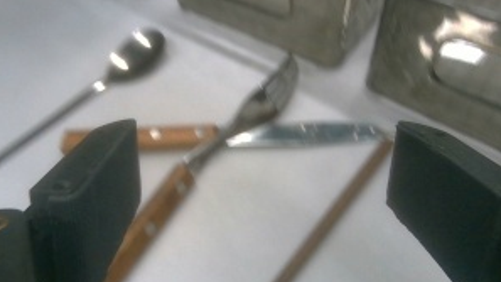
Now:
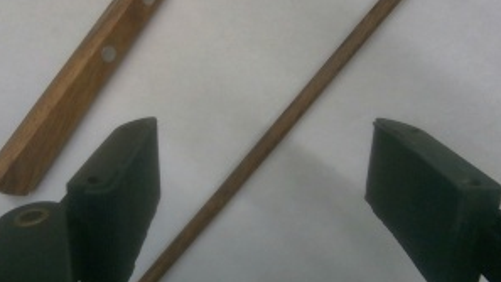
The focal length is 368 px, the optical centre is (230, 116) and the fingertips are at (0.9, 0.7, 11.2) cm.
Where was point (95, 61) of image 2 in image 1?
[140, 234]
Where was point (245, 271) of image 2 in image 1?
out of view
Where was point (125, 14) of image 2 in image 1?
[164, 199]
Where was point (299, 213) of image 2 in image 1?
out of view
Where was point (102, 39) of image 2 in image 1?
[146, 218]
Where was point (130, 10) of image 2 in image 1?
[167, 197]
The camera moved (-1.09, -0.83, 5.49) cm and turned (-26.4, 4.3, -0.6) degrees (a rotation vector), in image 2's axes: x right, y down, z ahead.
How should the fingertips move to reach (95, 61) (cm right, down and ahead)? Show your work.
In image 1: (140, 234)
Lens distortion: small
With the camera's turn undone = (140, 234) rotated by (26.4, -4.3, 0.6) degrees = (113, 60)
Shift in x = 113 - 95 = 18 px
Pixels from centre = 113 - 230 = -117 px
Depth = (focal length × move right - pixels from centre × move ahead) / shift = (368 × (-1.09) - (-117) × 5.49) / 18 = (-401.12 - (-642.33)) / 18 = 241.21 / 18 = 13.4 cm
Right of the camera = (x - centre x) × depth / focal length = (95 - 230) × 13.4 / 368 = -4.9 cm
Down from the camera = (y - centre y) × depth / focal length = (61 - 116) × 13.4 / 368 = -2.0 cm
From the fingertips = (right, down, depth) - fingertips = (-4.9, -2.0, 13.4) - (0.9, 0.7, 11.2) = (-5.8, -2.7, 2.2) cm
Between the fingers? no
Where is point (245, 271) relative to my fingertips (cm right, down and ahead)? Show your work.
In image 1: out of view, so can't triangulate
Estimated depth ≈ 12.9 cm
Right of the camera = (x - centre x) × depth / focal length = (245 - 230) × 12.9 / 368 = 0.5 cm
Down from the camera = (y - centre y) × depth / focal length = (271 - 116) × 12.9 / 368 = 5.4 cm
From the fingertips = (right, down, depth) - fingertips = (0.5, 5.4, 12.9) - (0.9, 0.7, 11.2) = (-0.4, 4.7, 1.7) cm
Between the fingers? no
